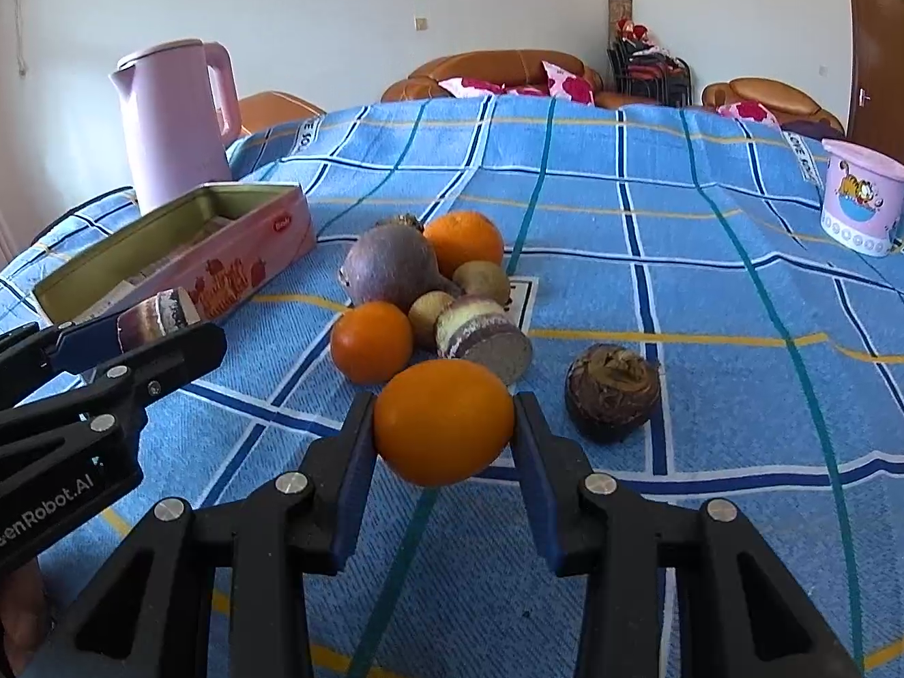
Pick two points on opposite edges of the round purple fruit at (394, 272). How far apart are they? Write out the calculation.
Actual span ≈ 4.6 cm
Opposite edges: (351, 300), (433, 248)
Span in the image = sqrt((433 - 351)^2 + (300 - 248)^2) = 97 px
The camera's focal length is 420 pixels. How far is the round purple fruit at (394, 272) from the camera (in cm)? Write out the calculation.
Depth = focal length * actual span / span in the image = 420 * 4.6 / 97 = 19.9 cm
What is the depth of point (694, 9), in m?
2.765
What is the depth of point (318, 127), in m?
0.500
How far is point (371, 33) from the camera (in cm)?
225.6
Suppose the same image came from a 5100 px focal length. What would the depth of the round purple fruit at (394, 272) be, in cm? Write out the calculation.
Depth = focal length * actual span / span in the image = 5100 * 4.6 / 97 = 241.9 cm
